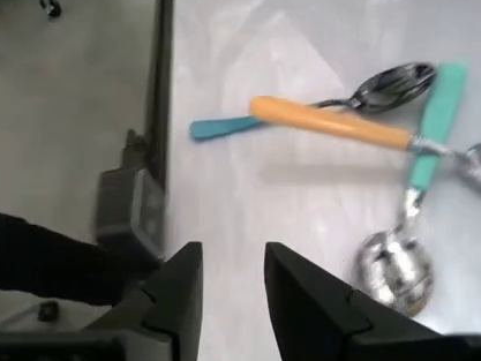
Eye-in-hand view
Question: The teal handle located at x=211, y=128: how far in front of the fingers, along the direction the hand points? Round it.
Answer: 20 cm.

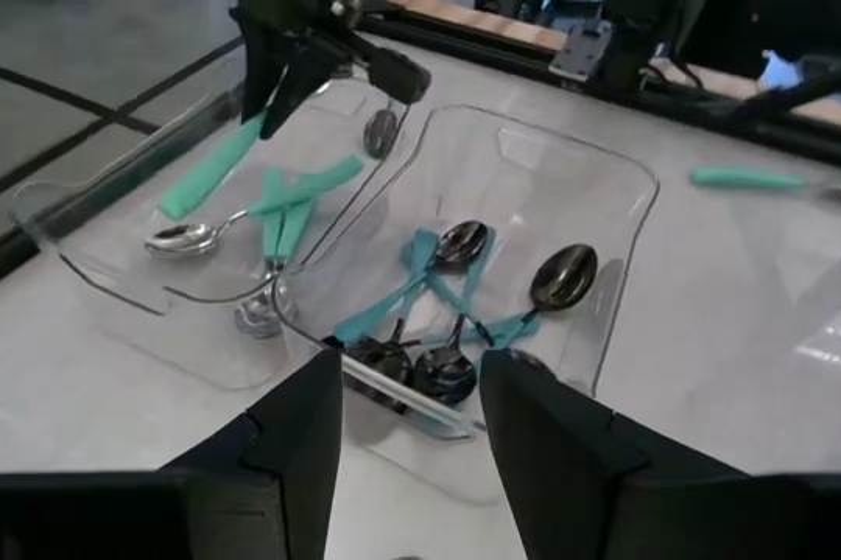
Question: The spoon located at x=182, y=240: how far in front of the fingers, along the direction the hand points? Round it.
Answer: 29 cm.

